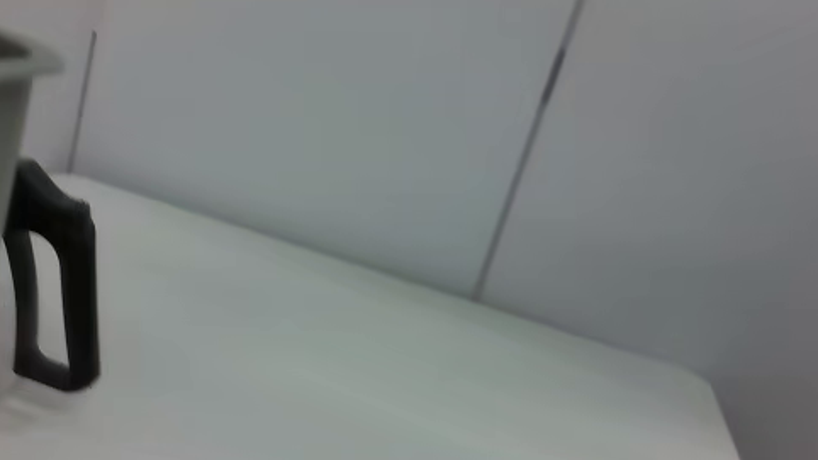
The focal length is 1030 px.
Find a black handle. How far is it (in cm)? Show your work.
Pixel: (41, 209)
Edges: (46, 174), (55, 388)
Size in pixels = sqrt((55 - 46)^2 + (388 - 174)^2) = 214 px
Physical size: about 10.2 cm
Depth = focal length * physical size / size in pixels = 1030 * 10.2 / 214 = 49.1 cm
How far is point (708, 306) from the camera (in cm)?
85.9
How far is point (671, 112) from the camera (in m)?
0.82
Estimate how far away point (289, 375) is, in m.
0.64
